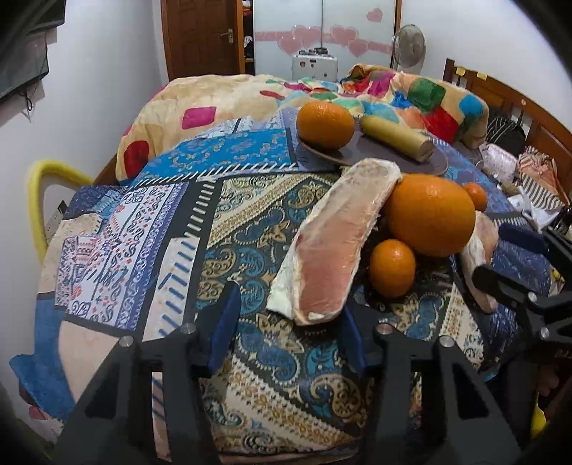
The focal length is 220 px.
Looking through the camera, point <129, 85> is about 123.7 centimeters away.
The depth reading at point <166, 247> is 15.2 centimeters.
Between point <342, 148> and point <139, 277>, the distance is 24.9 centimeters.
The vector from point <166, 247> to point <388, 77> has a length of 100.8 centimeters.
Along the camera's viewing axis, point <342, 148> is 24.8 centimeters out.
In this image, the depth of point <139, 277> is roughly 13.2 centimeters.
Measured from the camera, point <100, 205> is 35.9 centimeters away.
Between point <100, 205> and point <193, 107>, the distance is 35.6 centimeters.
